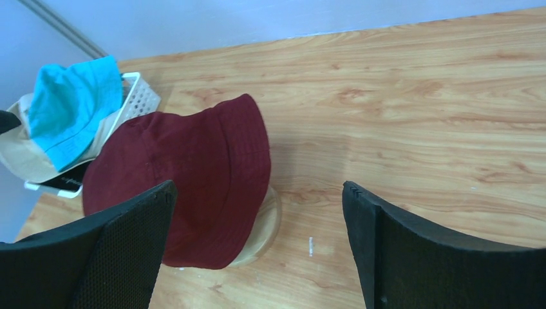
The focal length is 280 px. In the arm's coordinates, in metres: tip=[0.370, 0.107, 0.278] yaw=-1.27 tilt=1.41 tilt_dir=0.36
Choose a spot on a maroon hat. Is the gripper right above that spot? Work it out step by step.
Maroon hat: pixel (203, 149)
Spot straight below the gripper: (341, 262)
Offset right in the picture ≈ -0.091 m
Offset up in the picture ≈ 0.083 m
Picture right, in the arm's axes = (cos(yaw), sin(yaw)) = (cos(-1.27), sin(-1.27)) = (0.296, -0.955)
Picture up, in the arm's axes = (-sin(yaw), cos(yaw)) = (0.955, 0.296)
Move = offset right · picture right + offset up · picture up = -0.091 · (0.296, -0.955) + 0.083 · (0.955, 0.296) = (0.052, 0.111) m
Target = tip + move = (0.370, 0.107) + (0.052, 0.111) = (0.422, 0.218) m
Length of the move = √(0.052² + 0.111²) = 0.123 m
Lined up (within 0.02 m)? 0.123 ≥ 0.02, so no
